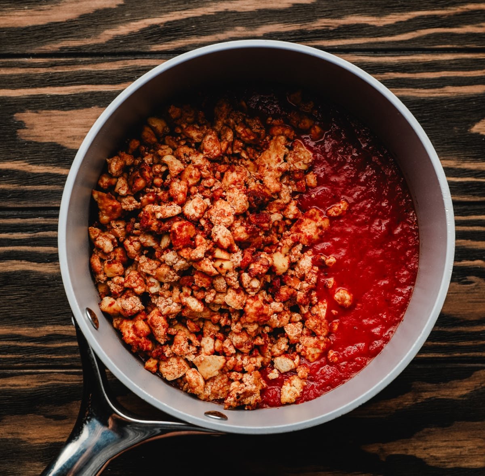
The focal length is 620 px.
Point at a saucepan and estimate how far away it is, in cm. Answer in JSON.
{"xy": [294, 75], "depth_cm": 32.5}
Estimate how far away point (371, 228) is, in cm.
33.0
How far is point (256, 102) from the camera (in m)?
0.337
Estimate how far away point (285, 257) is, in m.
0.330
